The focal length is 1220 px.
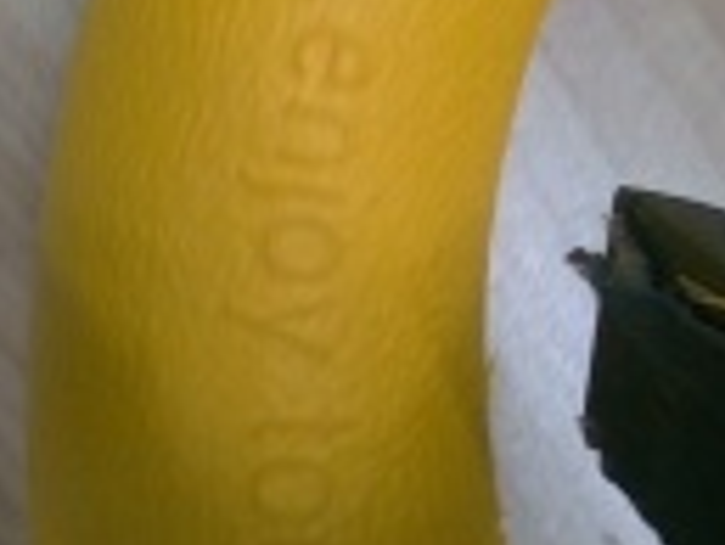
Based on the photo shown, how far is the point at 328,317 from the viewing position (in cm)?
9.4

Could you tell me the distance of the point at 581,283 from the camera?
0.138 meters

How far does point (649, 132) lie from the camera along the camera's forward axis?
13.8cm

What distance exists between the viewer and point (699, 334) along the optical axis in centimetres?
8.7

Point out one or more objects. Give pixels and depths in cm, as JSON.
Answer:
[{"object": "yellow tube", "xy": [317, 261], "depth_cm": 9.3}]

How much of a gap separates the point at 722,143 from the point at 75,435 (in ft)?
0.273

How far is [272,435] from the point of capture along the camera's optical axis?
93 mm

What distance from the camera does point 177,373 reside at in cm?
9.3

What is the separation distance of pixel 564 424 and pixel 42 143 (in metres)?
0.063

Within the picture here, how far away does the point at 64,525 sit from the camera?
8.2cm

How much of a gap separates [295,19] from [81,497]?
3.9cm

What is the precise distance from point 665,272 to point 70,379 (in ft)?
0.143

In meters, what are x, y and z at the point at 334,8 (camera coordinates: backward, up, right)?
(-0.093, 0.020, -0.002)

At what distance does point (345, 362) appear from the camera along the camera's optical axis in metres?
0.094

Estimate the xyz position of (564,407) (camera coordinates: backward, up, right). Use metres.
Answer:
(-0.138, -0.014, 0.021)
